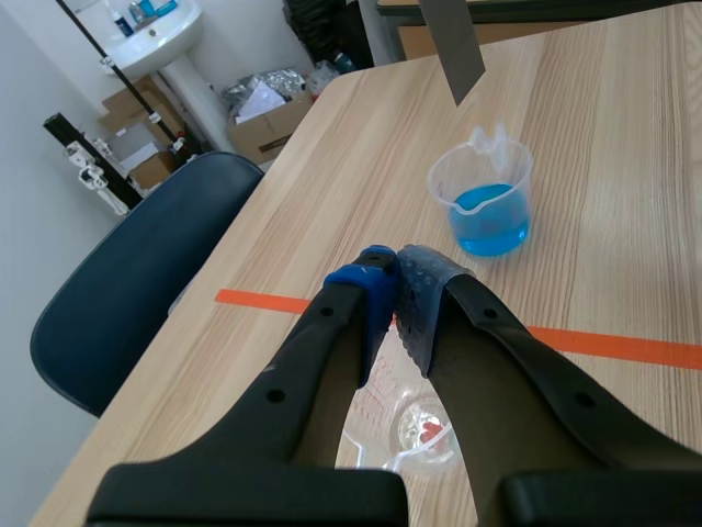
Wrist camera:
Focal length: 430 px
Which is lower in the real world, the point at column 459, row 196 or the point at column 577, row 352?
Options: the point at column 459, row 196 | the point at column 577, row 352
the point at column 577, row 352
